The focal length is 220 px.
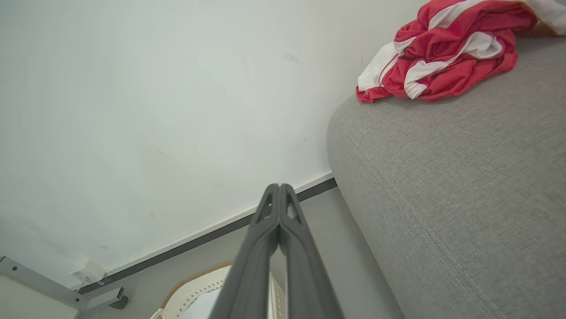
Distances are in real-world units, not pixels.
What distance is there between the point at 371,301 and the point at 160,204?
2.217 ft

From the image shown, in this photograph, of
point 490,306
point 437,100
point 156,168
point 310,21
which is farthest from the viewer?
point 156,168

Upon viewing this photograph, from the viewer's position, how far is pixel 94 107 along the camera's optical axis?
523mm

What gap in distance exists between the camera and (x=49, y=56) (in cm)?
44.9

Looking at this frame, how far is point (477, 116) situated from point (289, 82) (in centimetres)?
41.1

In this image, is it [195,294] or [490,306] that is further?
[195,294]

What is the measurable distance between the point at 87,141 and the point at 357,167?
0.691m

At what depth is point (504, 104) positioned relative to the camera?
21.1cm

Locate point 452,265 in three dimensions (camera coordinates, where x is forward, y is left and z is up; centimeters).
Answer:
(17.2, -14.1, -7.3)

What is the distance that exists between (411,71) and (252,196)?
1.871ft

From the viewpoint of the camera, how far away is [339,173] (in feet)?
1.305

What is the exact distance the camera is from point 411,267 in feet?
0.695

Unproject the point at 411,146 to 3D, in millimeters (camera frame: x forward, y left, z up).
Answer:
(255, -155, 37)

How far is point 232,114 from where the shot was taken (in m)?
0.570

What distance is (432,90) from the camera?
0.261 m

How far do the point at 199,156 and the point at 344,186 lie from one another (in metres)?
0.437

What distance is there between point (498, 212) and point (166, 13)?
24.29 inches

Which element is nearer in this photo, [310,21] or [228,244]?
[310,21]

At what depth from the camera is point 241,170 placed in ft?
2.209

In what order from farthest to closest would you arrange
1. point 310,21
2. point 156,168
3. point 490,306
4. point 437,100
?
point 156,168 > point 310,21 > point 437,100 > point 490,306

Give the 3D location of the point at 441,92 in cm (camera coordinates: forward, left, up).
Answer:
(26.0, -19.9, 10.5)

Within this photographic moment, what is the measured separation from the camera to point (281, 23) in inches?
18.38

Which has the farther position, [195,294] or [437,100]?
[195,294]
